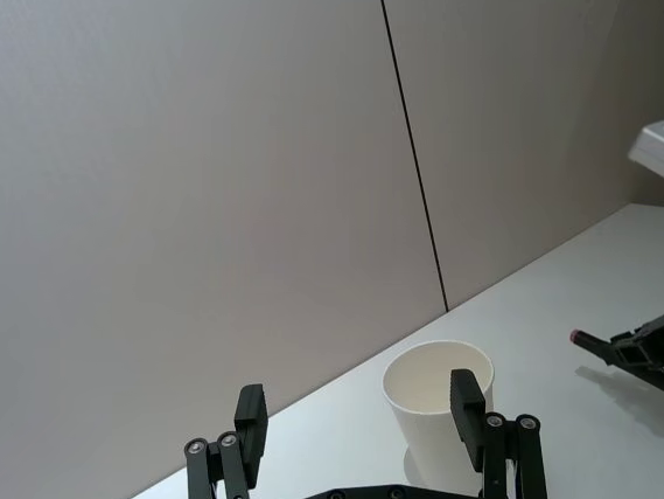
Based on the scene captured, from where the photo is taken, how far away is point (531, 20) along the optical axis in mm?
586

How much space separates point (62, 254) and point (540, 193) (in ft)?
2.013

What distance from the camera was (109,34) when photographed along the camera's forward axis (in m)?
0.380

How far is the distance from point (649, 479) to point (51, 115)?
21.98 inches

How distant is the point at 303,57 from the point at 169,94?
140 millimetres

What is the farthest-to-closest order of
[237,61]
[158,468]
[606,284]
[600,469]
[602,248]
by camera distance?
1. [602,248]
2. [606,284]
3. [158,468]
4. [237,61]
5. [600,469]

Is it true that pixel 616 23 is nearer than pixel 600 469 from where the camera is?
No

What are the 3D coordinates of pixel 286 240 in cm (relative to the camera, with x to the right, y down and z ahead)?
(-4.9, -1.0, 49.8)

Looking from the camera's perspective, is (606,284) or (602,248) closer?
(606,284)

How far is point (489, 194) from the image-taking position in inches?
24.56

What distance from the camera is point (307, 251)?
513 mm

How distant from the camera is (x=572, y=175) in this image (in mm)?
697

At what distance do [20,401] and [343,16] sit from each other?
1.563ft

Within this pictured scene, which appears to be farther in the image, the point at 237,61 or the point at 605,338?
the point at 605,338

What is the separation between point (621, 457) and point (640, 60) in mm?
621

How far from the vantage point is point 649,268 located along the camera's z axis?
0.615m

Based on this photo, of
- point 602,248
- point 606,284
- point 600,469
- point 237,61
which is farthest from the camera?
point 602,248

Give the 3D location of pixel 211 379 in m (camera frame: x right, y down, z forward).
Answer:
(-0.127, 0.137, 0.490)

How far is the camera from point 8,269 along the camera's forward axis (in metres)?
0.381

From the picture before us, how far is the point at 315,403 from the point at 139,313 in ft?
0.714

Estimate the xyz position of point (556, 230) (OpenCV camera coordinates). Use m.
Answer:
(0.350, -0.029, 0.712)

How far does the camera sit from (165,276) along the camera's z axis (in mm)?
445

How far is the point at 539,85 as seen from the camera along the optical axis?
62.0 cm
